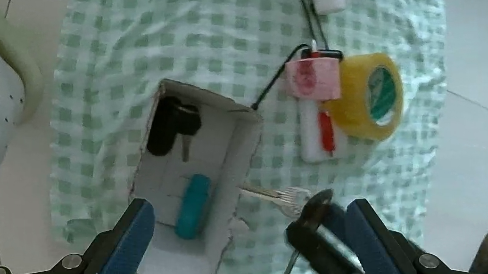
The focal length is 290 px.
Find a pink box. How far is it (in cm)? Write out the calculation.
Pixel: (314, 77)
Opposite edges: (311, 58), (314, 99)
Apparent span = sqrt((314 - 311)^2 + (99 - 58)^2) = 41 px
Real span: about 4.4 cm
Depth = focal length * real span / apparent span = 290 * 4.4 / 41 = 31.1 cm
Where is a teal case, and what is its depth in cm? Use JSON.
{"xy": [194, 205], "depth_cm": 31.2}
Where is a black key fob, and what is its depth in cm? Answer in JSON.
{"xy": [172, 124], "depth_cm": 30.8}
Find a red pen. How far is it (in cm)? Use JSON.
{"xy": [326, 129], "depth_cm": 35.6}
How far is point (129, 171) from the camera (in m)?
0.306
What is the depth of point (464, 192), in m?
0.541
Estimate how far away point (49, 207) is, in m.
0.281
